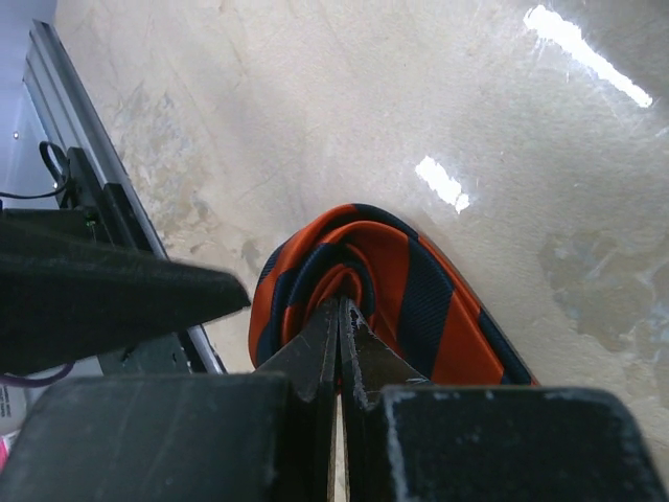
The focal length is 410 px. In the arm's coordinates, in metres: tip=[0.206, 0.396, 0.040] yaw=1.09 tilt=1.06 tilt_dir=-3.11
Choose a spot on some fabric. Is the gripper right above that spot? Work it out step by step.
Fabric: pixel (356, 251)
Spot straight below the gripper: (338, 306)
Error right in the image ≈ 0.005 m
Error up in the image ≈ 0.020 m
Image right, in the arm's axes = (cos(yaw), sin(yaw)) = (cos(1.09), sin(1.09)) = (0.462, 0.887)
Image up, in the arm's axes = (-sin(yaw), cos(yaw)) = (-0.887, 0.462)
Move = error right × image right + error up × image up = 0.005 × (0.462, 0.887) + 0.020 × (-0.887, 0.462) = (-0.015, 0.014) m
Goal = tip + move = (0.206, 0.396) + (-0.015, 0.014) = (0.191, 0.410) m
Distance to move = √((-0.015)² + 0.014²) = 0.021 m
Lined up (within 0.02 m)? 0.021 ≥ 0.02, so no
